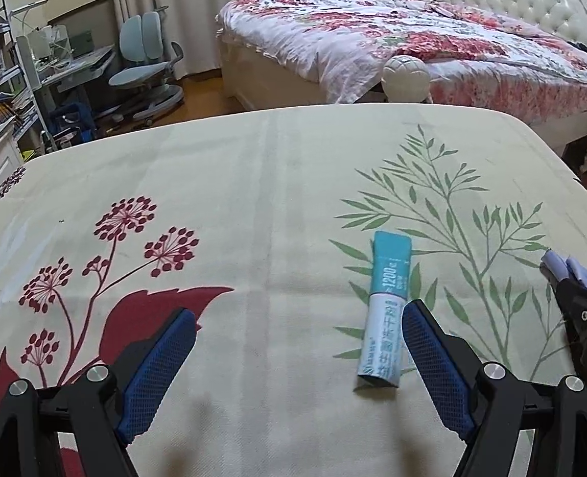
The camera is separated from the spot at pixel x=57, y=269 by 0.19 metres.
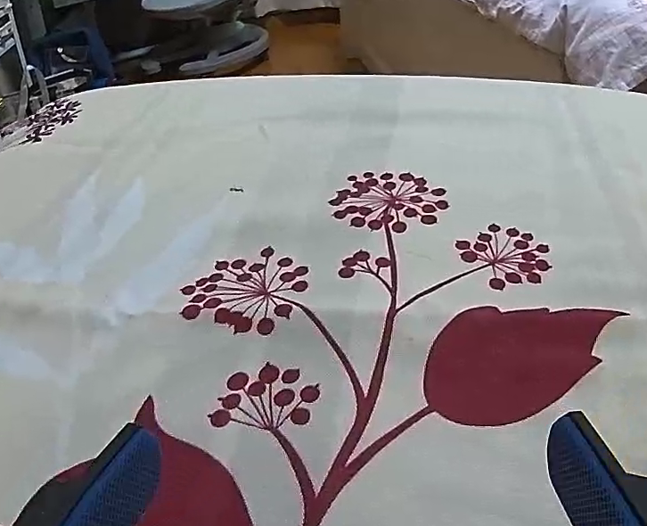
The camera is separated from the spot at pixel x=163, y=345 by 0.20 metres.
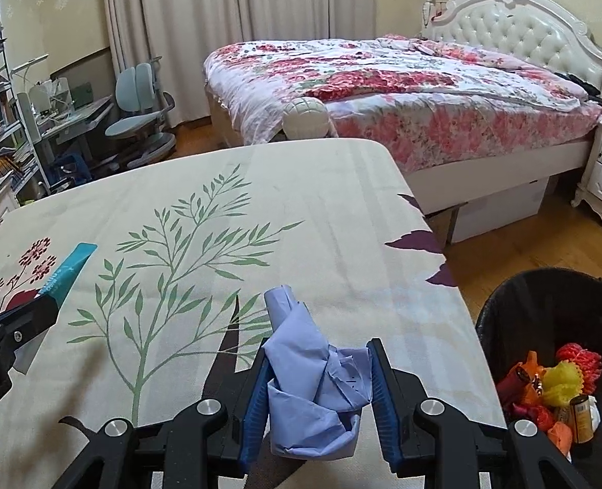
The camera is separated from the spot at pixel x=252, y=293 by 0.21 metres.
